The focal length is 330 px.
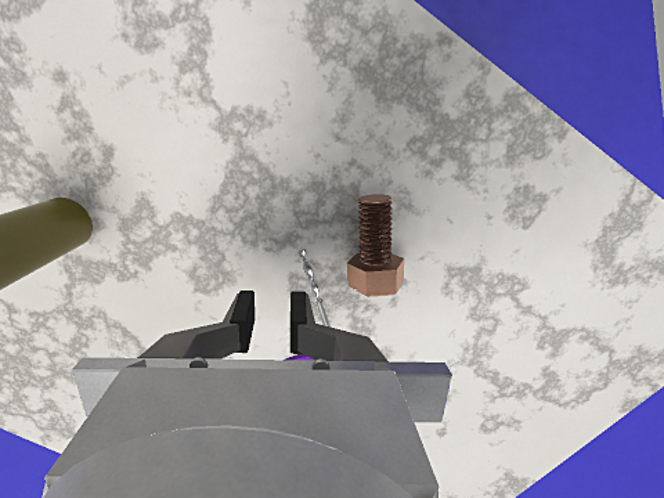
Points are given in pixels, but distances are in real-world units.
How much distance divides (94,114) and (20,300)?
12.2cm

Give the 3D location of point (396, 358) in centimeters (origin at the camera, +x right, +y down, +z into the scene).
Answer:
(3.7, 6.8, 21.1)

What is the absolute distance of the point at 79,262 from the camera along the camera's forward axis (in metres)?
0.169

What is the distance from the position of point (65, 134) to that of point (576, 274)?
27.5 cm

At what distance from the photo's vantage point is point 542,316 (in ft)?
0.685

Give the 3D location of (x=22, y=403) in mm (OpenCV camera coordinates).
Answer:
(-209, 104, 198)

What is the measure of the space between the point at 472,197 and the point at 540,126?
0.137 ft

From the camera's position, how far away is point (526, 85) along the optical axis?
163 millimetres

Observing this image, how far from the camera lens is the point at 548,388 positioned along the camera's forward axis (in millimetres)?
228

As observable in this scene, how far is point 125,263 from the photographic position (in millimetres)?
172

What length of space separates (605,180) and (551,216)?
28mm

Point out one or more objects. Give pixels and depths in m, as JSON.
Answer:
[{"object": "bolt", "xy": [375, 251], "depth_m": 0.163}]

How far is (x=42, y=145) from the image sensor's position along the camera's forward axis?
0.147m

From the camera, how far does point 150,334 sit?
0.189 meters

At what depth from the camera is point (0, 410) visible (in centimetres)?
19.8
